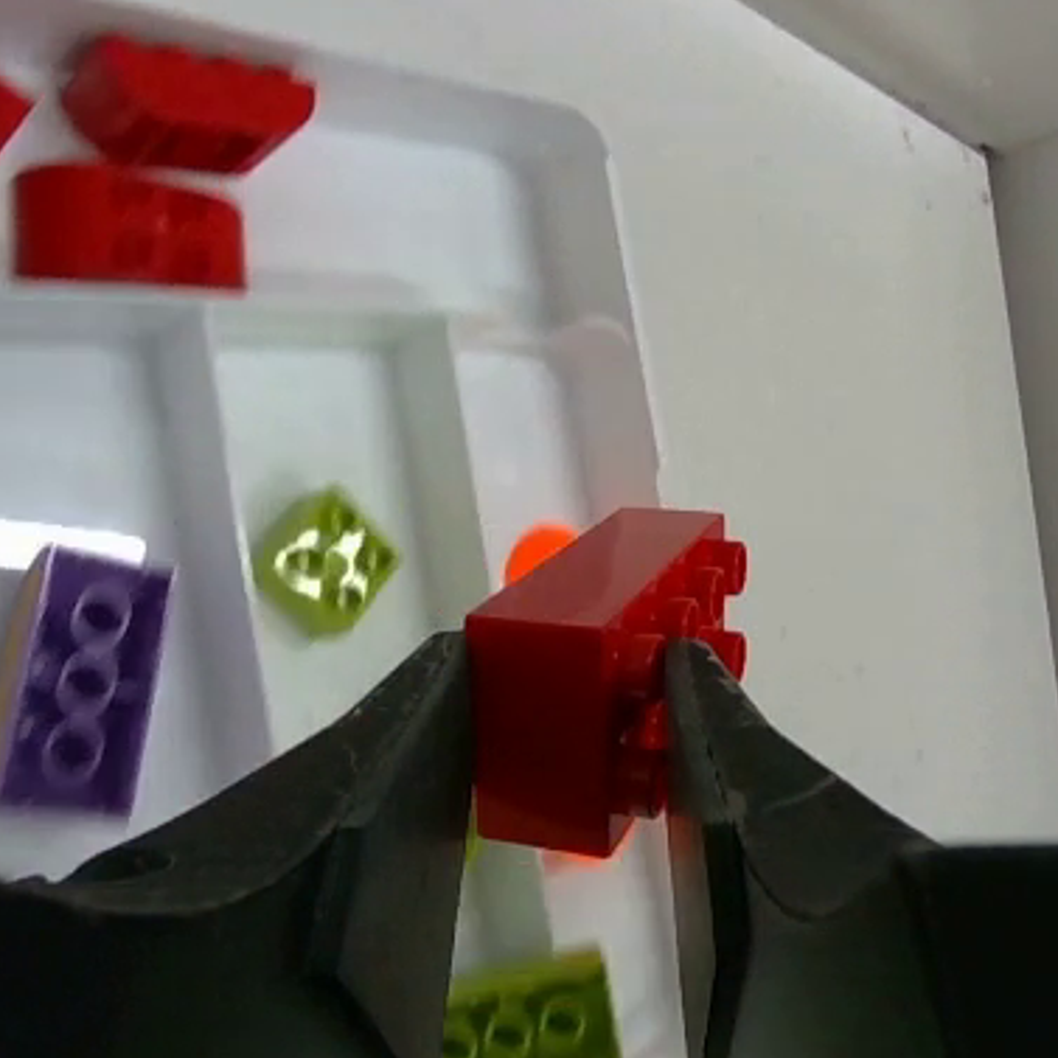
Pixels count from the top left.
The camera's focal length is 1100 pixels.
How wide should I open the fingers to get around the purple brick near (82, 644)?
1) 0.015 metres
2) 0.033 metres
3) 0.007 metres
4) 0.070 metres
2)
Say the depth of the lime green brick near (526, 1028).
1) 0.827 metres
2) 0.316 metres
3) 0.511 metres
2)
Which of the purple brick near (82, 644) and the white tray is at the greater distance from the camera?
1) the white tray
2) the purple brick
1)
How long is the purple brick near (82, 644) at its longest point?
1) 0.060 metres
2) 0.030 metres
1)
